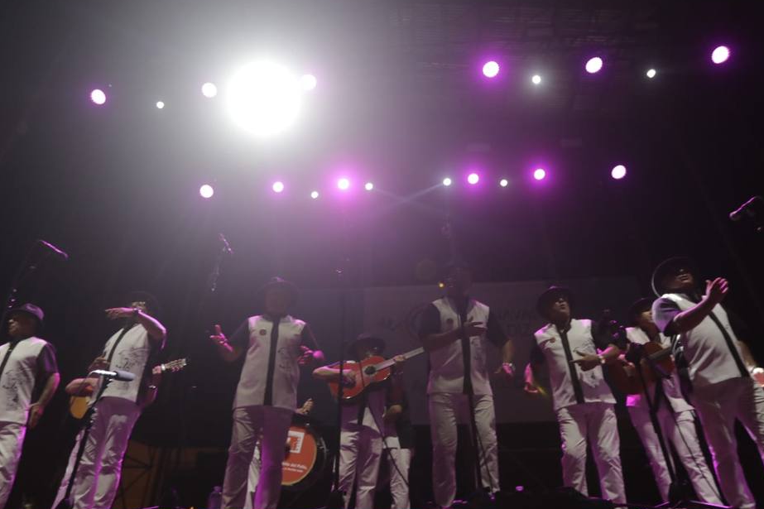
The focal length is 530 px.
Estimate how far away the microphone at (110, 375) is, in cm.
373.2
